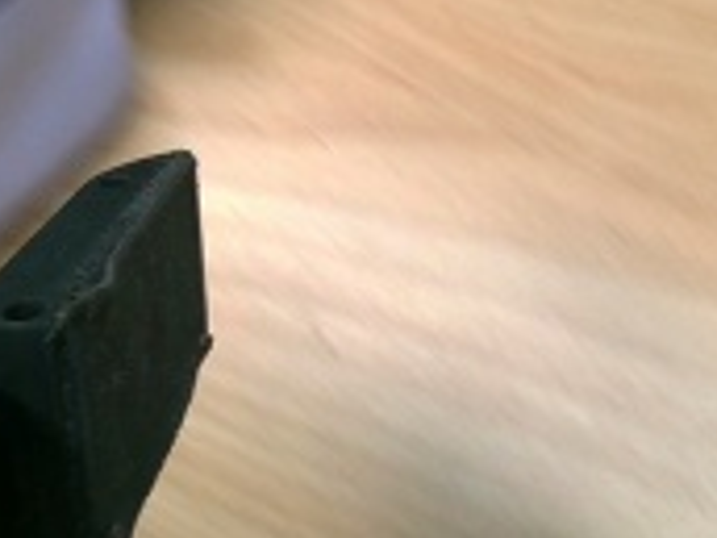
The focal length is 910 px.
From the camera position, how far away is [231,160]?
0.173 meters

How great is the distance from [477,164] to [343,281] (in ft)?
0.115

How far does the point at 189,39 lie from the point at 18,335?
0.427ft

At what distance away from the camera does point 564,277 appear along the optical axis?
0.524ft

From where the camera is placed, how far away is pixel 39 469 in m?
0.072

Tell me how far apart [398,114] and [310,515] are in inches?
3.05

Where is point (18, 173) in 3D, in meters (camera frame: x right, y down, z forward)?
(-0.057, -0.016, 0.155)

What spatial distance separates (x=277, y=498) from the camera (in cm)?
14.4

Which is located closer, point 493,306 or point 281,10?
point 493,306

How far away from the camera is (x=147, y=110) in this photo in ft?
0.588

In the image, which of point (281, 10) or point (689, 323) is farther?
point (281, 10)

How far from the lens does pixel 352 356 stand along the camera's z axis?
0.506 feet

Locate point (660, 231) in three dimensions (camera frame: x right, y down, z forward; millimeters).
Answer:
(56, -7, 163)

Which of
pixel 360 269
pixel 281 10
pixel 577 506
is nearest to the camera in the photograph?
pixel 577 506

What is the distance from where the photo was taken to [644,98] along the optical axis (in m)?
0.178

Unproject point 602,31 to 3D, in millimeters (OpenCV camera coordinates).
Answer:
(52, -51, 186)

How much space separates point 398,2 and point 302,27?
0.022 metres

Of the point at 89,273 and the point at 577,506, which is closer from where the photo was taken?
the point at 89,273

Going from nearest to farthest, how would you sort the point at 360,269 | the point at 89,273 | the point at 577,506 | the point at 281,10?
the point at 89,273 → the point at 577,506 → the point at 360,269 → the point at 281,10

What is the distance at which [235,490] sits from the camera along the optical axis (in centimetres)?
14.5

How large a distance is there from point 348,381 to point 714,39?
0.107 m

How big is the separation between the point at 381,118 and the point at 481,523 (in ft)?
0.257

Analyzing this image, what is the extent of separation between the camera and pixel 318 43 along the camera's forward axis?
0.612 feet
